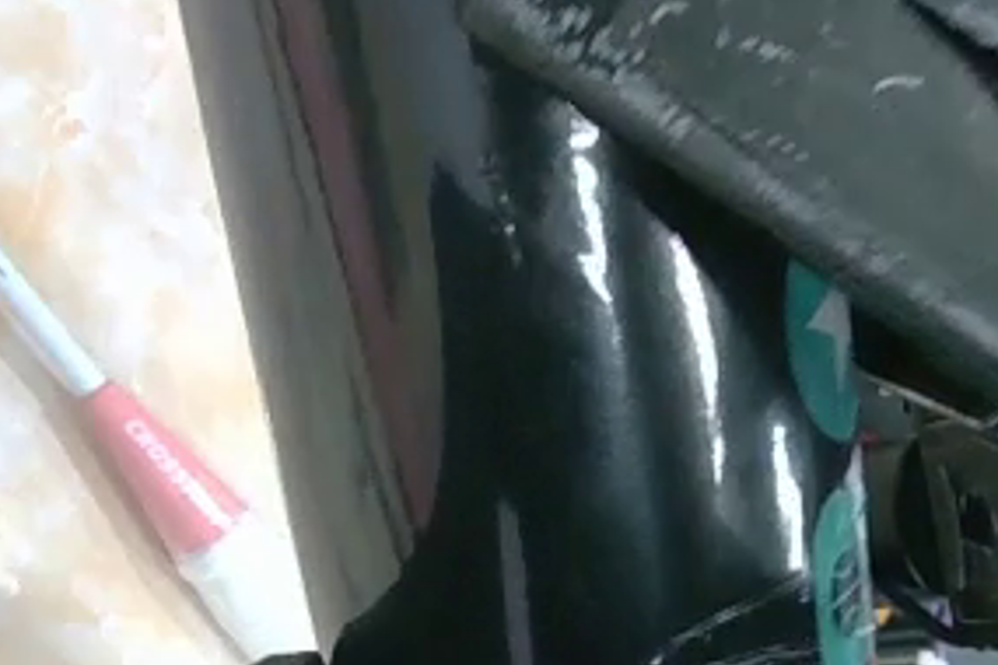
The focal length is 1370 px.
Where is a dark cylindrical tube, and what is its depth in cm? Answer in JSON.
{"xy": [562, 400], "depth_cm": 12.4}
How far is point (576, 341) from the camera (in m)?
0.12
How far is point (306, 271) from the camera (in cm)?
12.7
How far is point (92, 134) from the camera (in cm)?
34.0
